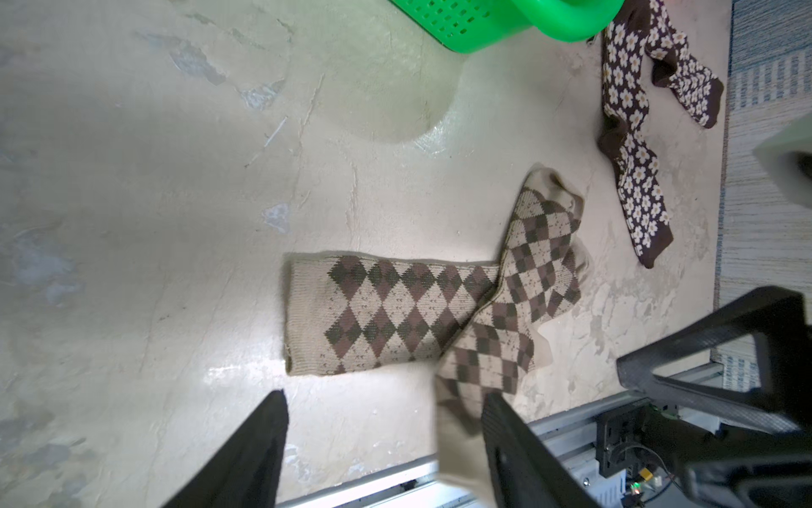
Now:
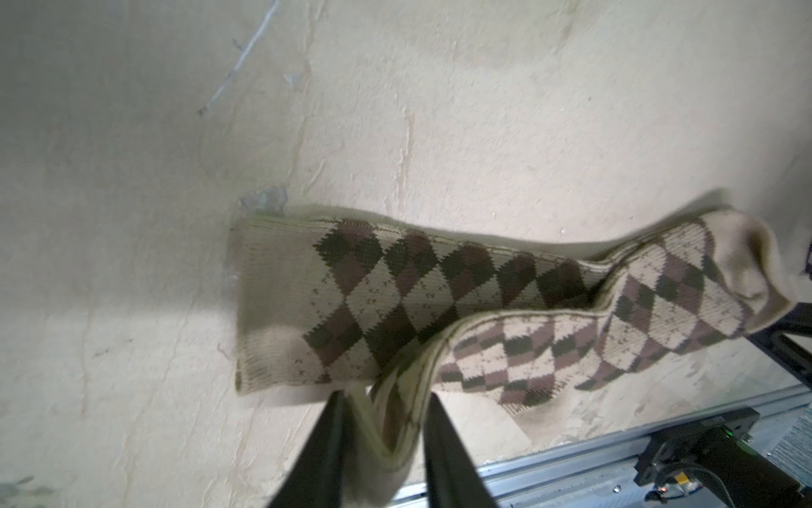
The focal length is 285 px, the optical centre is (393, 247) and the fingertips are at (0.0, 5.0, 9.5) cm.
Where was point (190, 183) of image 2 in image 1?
[236, 203]
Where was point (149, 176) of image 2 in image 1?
[214, 199]
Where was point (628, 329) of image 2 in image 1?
[521, 305]
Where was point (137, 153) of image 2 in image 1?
[210, 186]
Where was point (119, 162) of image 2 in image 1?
[200, 191]
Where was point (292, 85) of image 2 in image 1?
[293, 153]
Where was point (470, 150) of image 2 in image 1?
[390, 184]
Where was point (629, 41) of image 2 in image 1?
[462, 129]
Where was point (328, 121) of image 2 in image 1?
[311, 169]
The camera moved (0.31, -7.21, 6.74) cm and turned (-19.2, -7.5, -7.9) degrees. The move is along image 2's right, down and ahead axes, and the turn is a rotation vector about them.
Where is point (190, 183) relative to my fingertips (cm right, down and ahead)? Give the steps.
Match in image 1: (236, 203)
Lens distortion: small
With the camera's turn undone = (236, 203) rotated by (19.2, 7.5, 7.9) degrees = (280, 81)
Parallax in y = 81 - 183 = -102 px
Pixels from centre = 81 - 247 = -166 px
Depth = (focal length * move down - pixels from centre * move ahead) / parallax = (285 * (-7.21) - (-166) * 6.74) / (-102) = (-2054.85 - (-1118.84)) / (-102) = -936.01 / (-102) = 9.2 cm
Right of the camera = (x - centre x) * depth / focal length = (190 - 393) * 9.2 / 285 = -6.6 cm
Down from the camera = (y - centre y) * depth / focal length = (183 - 247) * 9.2 / 285 = -2.1 cm
From the fingertips = (right, down, depth) - fingertips = (-6.6, -2.1, 9.2) - (0.0, 5.0, 9.5) = (-6.6, -7.1, -0.3) cm
Would the fingertips close on that exact spot? no
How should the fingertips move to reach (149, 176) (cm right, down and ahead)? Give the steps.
Match in image 1: (214, 199)
Lens distortion: small
With the camera's turn undone = (214, 199) rotated by (19.2, 7.5, 7.9) degrees = (258, 74)
Parallax in x = 258 - 149 = 109 px
Pixels from centre = 258 - 393 = -135 px
Depth = (focal length * move right - pixels from centre * move ahead) / parallax = (285 * 0.31 - (-135) * 6.74) / 109 = (88.35 - (-909.9)) / 109 = 998.25 / 109 = 9.2 cm
Right of the camera: about -7.9 cm
Down from the camera: about -2.1 cm
From the fingertips = (right, down, depth) - fingertips = (-7.9, -2.1, 9.2) - (0.0, 5.0, 9.5) = (-7.9, -7.1, -0.3) cm
Would the fingertips close on that exact spot? no
